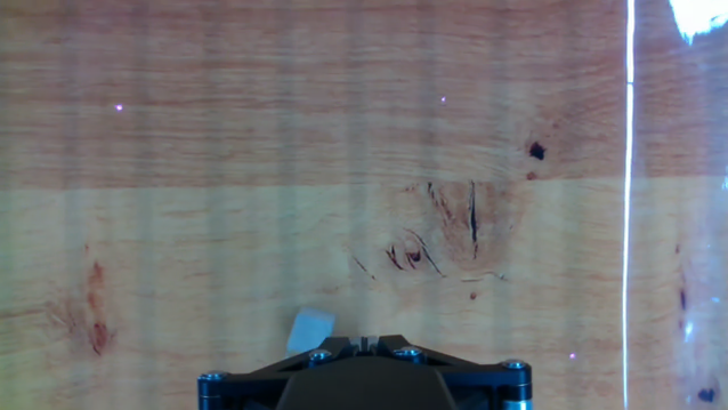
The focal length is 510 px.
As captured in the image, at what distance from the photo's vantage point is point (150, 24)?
29.1 cm

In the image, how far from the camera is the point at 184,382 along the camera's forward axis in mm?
291

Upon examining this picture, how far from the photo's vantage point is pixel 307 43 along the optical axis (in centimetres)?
29.0

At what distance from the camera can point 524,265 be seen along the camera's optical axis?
11.35 inches

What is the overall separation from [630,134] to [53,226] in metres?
0.327

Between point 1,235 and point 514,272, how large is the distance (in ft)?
0.949

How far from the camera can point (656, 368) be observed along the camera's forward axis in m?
0.287

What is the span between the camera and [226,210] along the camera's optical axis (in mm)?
291

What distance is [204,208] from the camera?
291mm

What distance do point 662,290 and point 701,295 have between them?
0.022 meters

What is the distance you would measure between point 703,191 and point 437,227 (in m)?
0.149

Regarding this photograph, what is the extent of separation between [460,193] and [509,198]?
28mm

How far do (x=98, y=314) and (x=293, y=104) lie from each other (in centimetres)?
16.1

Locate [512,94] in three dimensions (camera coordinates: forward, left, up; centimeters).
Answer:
(28.8, -8.3, 6.2)

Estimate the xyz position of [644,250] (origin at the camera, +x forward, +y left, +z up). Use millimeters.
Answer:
(287, -156, -25)

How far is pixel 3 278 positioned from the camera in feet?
0.957

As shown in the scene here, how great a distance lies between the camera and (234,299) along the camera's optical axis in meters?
0.291

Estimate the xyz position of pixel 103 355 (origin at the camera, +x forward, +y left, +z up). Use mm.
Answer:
(291, 147, -85)
